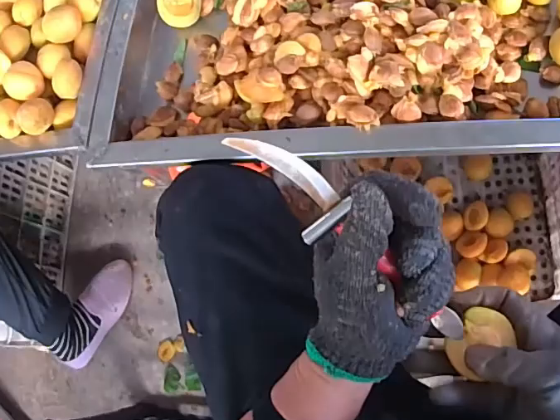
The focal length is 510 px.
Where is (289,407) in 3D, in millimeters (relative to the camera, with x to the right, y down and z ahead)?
(3, 126, 310)

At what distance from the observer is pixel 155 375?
0.92 metres

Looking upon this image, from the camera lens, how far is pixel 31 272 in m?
0.78

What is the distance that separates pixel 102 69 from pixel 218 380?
0.36 metres

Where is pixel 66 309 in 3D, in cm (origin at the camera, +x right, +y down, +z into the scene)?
(-39.2, 18.1, 86.0)

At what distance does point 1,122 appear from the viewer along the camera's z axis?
21.60 inches

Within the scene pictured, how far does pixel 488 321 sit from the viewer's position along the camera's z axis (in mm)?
318

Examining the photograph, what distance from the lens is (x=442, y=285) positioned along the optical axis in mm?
286

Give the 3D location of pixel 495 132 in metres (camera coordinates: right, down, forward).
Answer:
(0.187, -0.067, 0.413)

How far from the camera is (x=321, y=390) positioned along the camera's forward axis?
30.3 cm

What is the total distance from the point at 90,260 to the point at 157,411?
0.33m

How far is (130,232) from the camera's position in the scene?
980 millimetres

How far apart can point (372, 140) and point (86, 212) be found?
77.0 centimetres

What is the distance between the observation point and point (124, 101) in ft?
1.90

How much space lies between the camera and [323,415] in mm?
305

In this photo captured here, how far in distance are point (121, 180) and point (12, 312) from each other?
1.255ft
